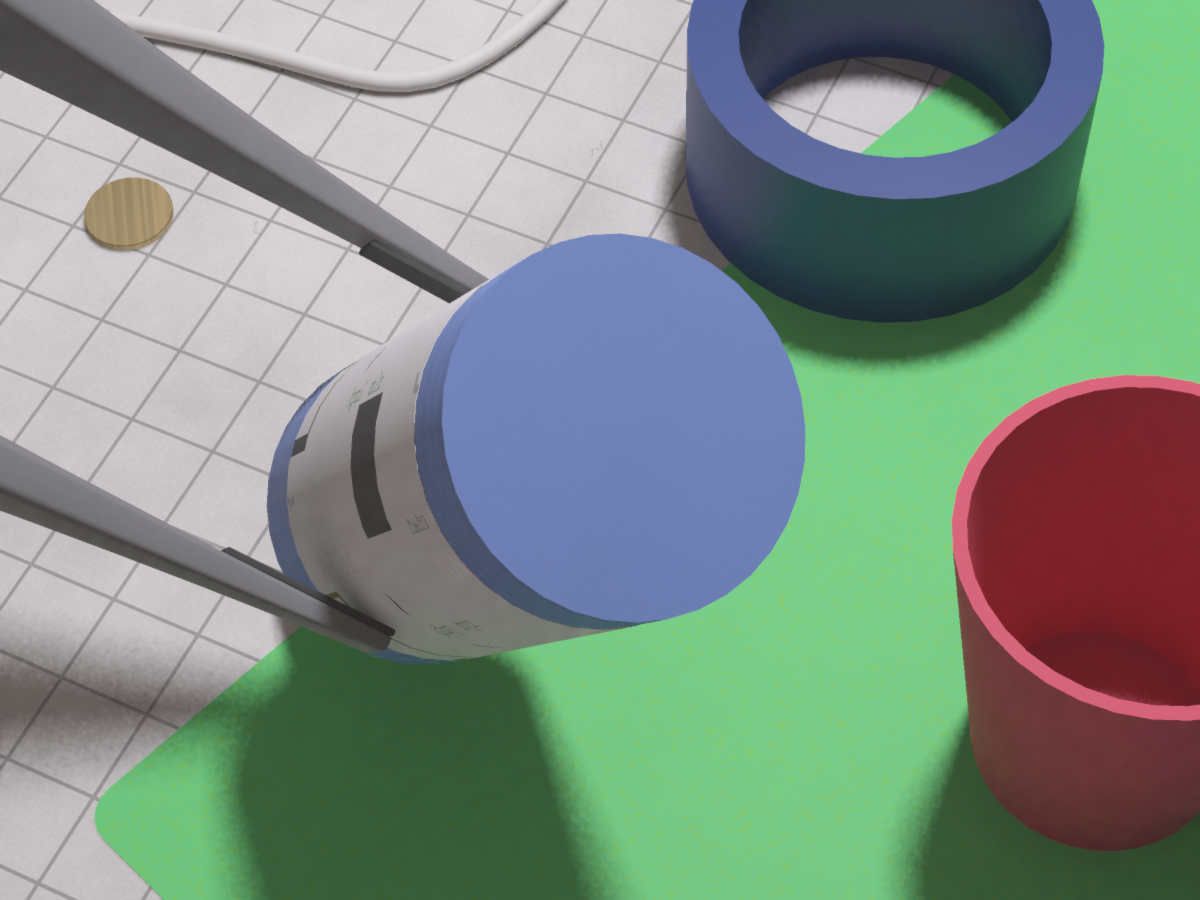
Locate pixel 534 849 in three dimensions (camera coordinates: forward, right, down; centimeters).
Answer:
(55.2, -1.4, 8.7)

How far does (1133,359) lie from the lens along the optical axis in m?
0.622

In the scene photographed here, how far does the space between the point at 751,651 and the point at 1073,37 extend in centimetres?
17.1

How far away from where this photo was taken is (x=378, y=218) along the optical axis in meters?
0.496

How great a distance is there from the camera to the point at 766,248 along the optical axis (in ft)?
2.043

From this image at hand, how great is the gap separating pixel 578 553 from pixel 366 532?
57 millimetres

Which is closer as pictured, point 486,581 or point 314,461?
point 486,581

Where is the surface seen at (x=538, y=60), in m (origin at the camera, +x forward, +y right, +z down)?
(0.681, -0.016, -0.104)

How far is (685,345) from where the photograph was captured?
0.431m

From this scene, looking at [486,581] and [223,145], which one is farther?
[223,145]

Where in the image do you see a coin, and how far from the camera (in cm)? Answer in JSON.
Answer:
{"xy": [128, 213], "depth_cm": 65.2}

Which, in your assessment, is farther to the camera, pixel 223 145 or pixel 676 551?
pixel 223 145

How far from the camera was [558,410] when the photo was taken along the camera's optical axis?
1.381 ft

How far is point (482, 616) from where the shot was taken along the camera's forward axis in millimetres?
446

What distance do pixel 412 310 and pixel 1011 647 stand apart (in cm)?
21.0

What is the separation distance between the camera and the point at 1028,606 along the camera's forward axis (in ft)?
1.841

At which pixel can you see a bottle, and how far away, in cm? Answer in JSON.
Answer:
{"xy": [547, 456], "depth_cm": 41.9}

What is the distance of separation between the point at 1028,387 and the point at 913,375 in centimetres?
2.8

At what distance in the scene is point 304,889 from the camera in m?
0.548
